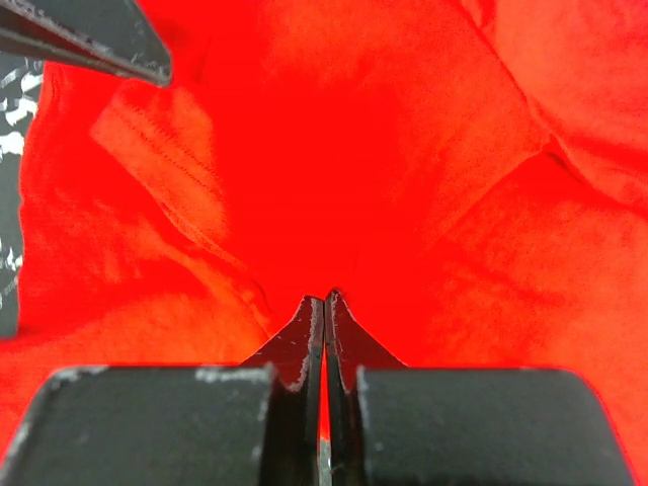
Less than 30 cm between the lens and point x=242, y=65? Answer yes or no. Yes
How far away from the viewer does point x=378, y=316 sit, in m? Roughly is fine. Somewhere near 0.21 m.
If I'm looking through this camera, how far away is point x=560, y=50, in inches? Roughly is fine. Roughly 8 in from the viewpoint.
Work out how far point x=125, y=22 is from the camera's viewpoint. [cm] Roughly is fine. 14 cm from the camera.
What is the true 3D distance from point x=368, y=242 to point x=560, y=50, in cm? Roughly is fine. About 15 cm apart.
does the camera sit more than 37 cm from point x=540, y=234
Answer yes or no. No
